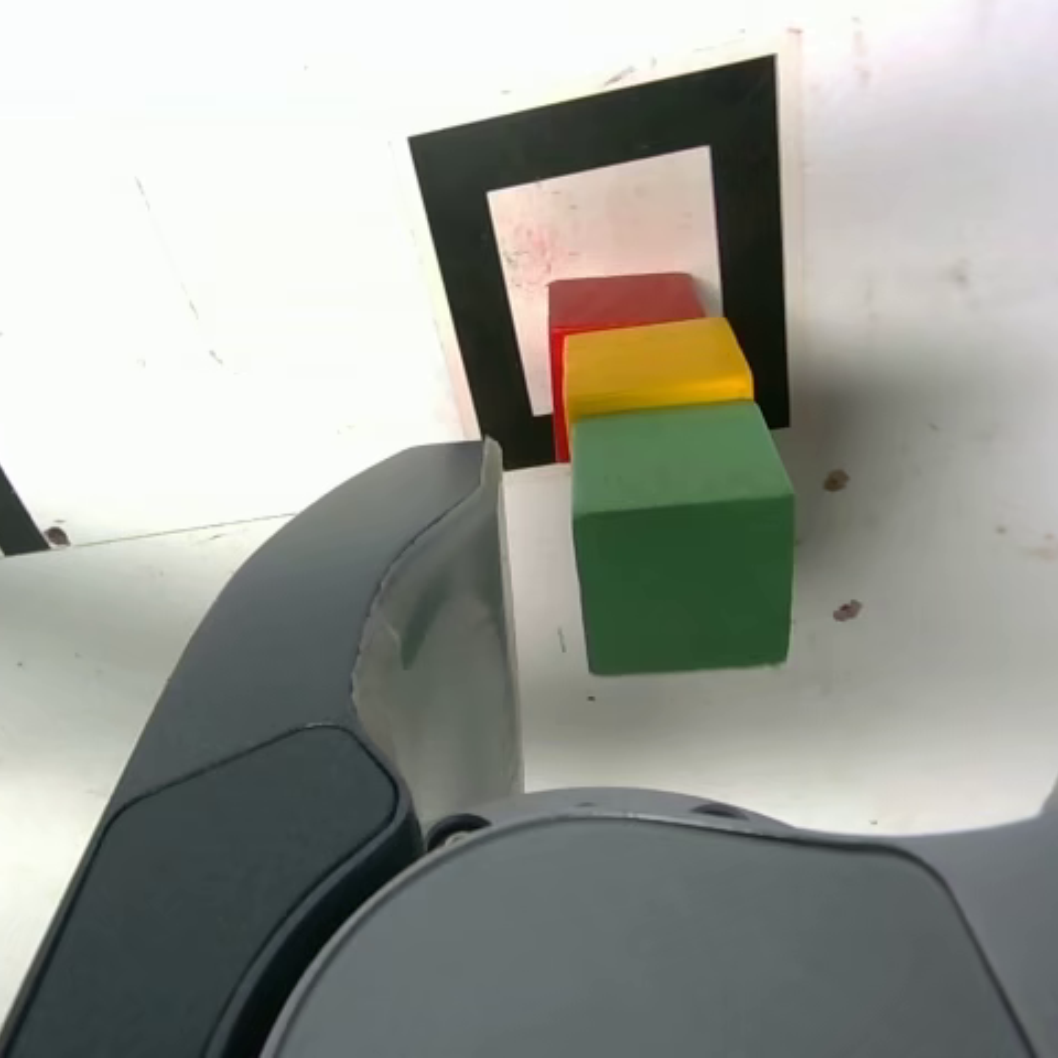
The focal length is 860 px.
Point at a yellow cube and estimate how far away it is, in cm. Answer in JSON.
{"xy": [662, 364], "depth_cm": 19.0}
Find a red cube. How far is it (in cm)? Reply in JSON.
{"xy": [602, 303], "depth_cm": 23.2}
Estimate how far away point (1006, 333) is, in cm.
25.1
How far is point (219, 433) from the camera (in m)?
0.287
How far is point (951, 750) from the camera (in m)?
0.343
